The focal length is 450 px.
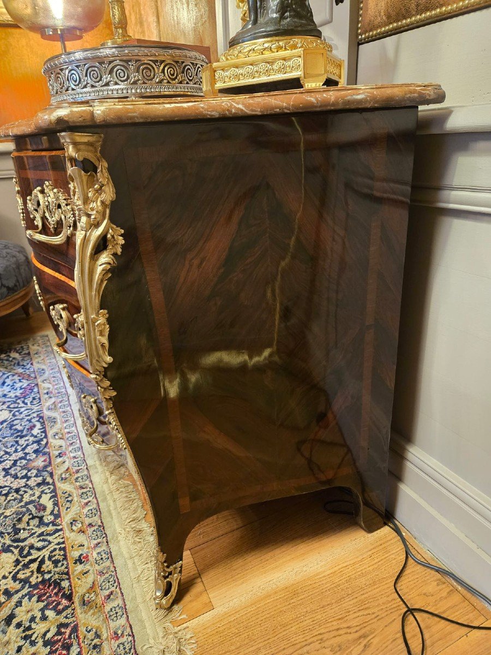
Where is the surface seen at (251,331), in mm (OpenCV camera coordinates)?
(8, 5, 596)

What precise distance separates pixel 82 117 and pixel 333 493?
0.79 m

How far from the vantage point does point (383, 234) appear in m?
0.61

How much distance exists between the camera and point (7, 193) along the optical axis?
73.9 inches

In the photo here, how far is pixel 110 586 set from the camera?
0.74m

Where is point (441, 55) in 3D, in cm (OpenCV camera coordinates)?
(28, -39, 65)

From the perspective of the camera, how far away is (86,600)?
718 mm

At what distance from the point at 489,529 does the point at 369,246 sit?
0.46m

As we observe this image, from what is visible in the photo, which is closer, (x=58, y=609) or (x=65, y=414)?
(x=58, y=609)

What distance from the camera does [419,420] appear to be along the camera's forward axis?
0.78m

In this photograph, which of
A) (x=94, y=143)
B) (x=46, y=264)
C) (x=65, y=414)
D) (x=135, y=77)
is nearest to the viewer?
(x=94, y=143)

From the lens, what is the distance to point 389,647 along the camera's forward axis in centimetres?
63

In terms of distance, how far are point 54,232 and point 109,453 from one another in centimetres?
60

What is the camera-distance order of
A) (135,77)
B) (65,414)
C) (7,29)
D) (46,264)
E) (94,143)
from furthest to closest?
(7,29), (65,414), (46,264), (135,77), (94,143)

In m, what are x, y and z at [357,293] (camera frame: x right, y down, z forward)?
(0.16, -0.05, 0.63)

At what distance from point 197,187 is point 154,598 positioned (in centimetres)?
63

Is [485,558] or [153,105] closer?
[153,105]

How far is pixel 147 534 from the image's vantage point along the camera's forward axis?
2.73ft

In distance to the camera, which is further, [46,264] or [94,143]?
[46,264]

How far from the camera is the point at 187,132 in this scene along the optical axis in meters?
0.48

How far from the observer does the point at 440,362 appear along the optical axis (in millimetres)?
709

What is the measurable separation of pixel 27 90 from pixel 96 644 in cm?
187

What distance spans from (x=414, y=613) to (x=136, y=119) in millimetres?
765
